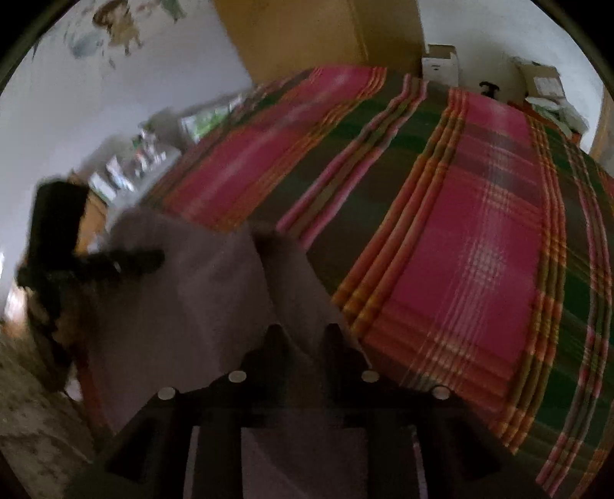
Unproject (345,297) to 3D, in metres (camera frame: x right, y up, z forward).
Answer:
(0.026, -0.018, 0.148)

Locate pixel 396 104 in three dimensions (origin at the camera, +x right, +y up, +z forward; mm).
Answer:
(126, 226, 248)

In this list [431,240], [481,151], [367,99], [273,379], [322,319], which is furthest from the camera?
[367,99]

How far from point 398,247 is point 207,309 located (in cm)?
13.3

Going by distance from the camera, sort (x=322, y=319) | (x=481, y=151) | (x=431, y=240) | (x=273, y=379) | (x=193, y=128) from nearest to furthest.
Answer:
(x=273, y=379), (x=322, y=319), (x=431, y=240), (x=481, y=151), (x=193, y=128)

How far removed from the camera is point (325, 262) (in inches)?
6.47

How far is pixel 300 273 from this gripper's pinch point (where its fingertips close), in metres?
0.04

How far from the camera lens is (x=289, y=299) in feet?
0.45

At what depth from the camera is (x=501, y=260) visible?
12.2cm

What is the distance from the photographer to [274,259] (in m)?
0.15

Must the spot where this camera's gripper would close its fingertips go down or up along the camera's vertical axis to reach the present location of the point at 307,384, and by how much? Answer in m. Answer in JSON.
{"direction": "down", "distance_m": 0.023}

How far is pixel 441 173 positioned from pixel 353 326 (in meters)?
0.15

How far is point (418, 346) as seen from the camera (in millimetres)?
119

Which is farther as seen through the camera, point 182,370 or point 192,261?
point 192,261

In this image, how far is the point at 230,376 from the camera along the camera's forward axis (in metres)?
0.08

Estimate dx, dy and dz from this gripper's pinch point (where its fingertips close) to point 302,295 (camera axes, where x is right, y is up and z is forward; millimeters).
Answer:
(-2, 21, 9)

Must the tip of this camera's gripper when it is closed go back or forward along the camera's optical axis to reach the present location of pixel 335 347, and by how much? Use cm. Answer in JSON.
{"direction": "back", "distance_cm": 3.1}

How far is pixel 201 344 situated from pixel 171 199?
24.7 cm

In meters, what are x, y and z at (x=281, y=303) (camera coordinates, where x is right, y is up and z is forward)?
(-0.014, -0.020, 0.137)

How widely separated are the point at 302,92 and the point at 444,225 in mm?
362

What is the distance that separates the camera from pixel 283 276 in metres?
0.15

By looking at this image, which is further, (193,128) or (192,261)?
(193,128)

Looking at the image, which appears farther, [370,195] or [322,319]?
[370,195]

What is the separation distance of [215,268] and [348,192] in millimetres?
124

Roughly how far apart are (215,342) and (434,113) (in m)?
0.34

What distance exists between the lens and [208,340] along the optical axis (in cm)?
13.0

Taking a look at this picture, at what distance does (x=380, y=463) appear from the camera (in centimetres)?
4.1
